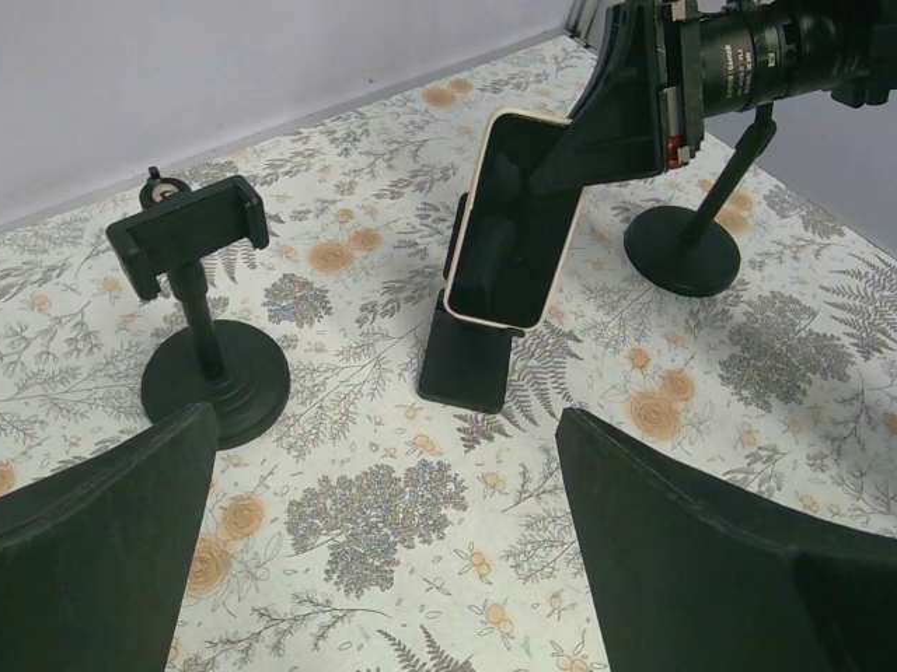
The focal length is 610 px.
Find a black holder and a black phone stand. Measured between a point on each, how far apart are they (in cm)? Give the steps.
Black holder: pixel (219, 364), depth ≈ 44.4 cm
Black phone stand: pixel (467, 353), depth ≈ 50.5 cm
Gap across the image ≈ 19.0 cm
Depth gap = 50.5 - 44.4 = 6.1 cm
Total distance = √(gap across the image² + depth gap²) = √(19.0² + 6.1²) = 20.0 cm
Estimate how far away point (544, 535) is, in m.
0.429
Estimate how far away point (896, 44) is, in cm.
30.3
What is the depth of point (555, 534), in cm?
43.1
